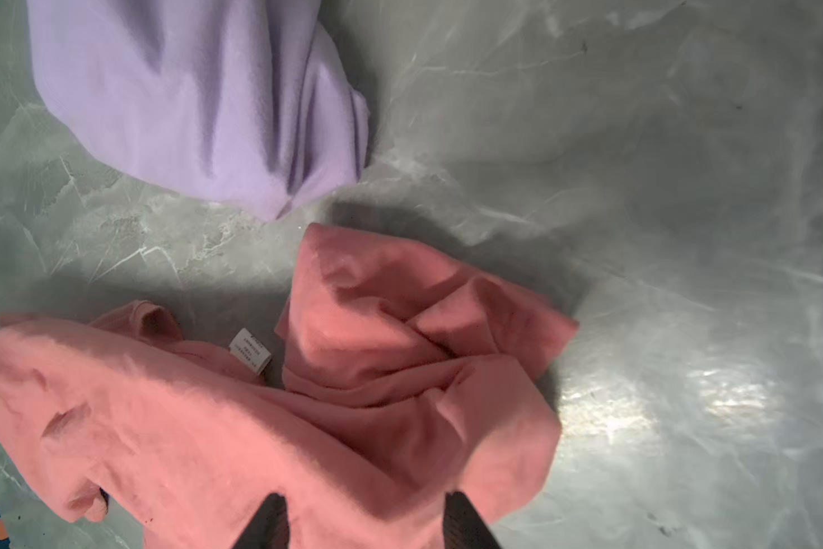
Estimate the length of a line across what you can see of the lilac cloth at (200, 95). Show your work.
Actual size ≈ 12.0 cm
Edges: (41, 95), (360, 95)
Apparent size = 360 - 41 = 319 px
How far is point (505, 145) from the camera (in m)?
0.15
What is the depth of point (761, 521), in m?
0.14
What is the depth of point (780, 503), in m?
0.13
